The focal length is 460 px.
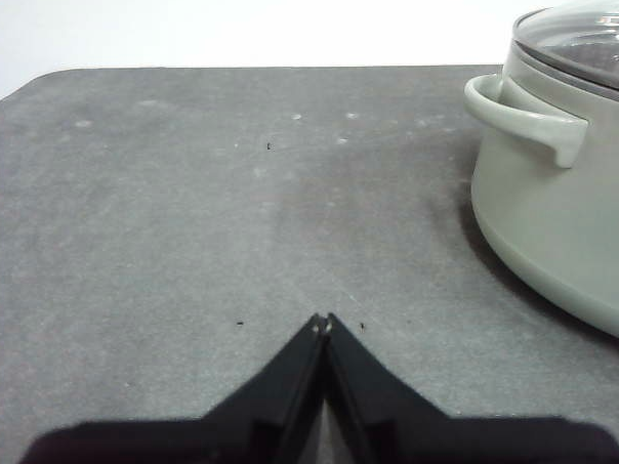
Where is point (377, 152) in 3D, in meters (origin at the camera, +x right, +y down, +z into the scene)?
(0.069, -0.081, 0.469)

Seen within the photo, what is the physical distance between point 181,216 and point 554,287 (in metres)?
0.270

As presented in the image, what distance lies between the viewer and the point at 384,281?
309 millimetres

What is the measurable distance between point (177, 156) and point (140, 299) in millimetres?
207

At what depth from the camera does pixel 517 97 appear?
250 mm

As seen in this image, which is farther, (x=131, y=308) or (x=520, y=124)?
(x=131, y=308)

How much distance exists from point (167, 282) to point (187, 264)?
0.067 feet

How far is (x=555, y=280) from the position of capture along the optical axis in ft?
0.824

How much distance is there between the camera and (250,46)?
71.0 centimetres

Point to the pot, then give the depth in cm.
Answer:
(563,214), 23.5 cm

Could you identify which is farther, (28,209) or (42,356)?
(28,209)

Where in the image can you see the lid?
(591,36)

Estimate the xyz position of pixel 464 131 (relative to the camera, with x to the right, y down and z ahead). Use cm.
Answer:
(17.0, -11.0, 50.5)

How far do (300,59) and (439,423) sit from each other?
2.390 feet

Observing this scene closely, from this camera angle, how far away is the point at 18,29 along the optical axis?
685 millimetres

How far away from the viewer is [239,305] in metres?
0.292

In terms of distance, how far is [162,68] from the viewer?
720 millimetres

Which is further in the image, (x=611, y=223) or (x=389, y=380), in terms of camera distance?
(x=611, y=223)

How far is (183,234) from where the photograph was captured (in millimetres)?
357
